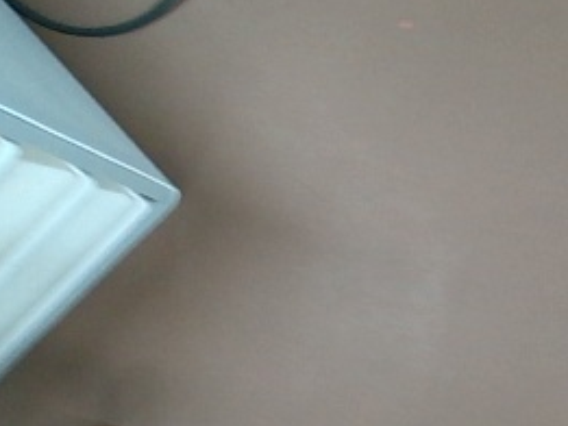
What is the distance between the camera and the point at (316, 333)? 0.535 m.
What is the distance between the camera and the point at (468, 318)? 0.505 m.
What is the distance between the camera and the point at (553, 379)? 0.482 m.
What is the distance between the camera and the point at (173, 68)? 0.598 m.
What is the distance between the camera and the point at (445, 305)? 0.512 m.
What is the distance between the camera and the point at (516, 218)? 0.507 m.
